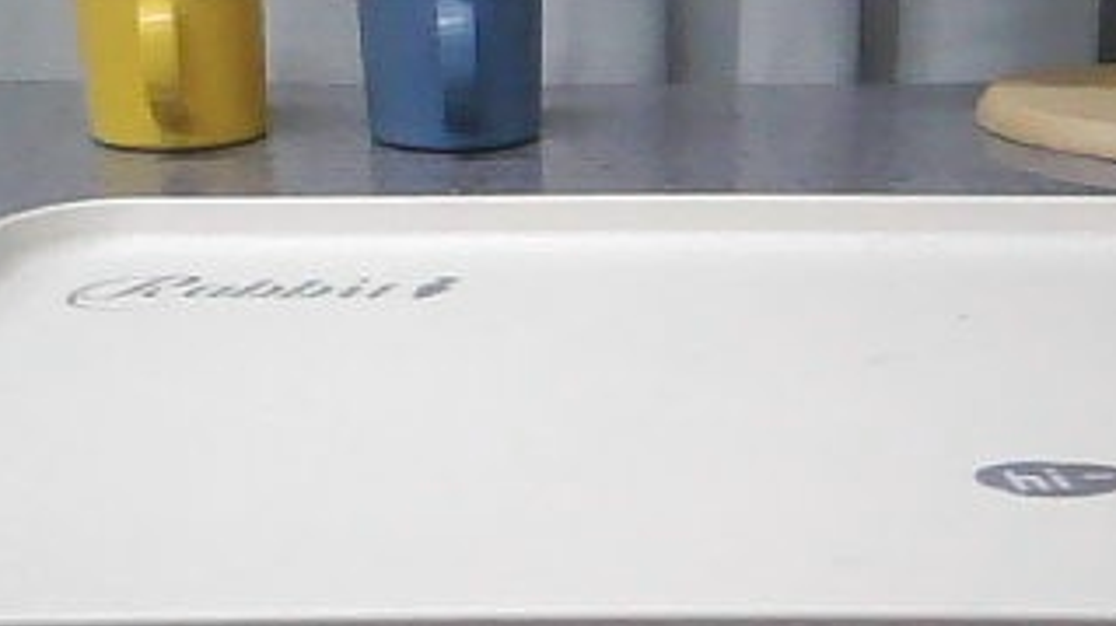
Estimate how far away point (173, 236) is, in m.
0.503
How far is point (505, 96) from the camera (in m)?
0.634
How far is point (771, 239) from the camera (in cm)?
50.3
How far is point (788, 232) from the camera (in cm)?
50.3
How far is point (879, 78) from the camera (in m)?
0.832
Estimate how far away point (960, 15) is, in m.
0.769
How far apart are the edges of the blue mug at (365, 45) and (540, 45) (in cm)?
6.4
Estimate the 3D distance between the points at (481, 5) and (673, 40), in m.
0.226
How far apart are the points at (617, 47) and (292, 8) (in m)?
0.144
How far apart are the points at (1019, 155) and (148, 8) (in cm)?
32.2
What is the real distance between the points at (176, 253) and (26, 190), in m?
0.334
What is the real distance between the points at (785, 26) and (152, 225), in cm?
35.6
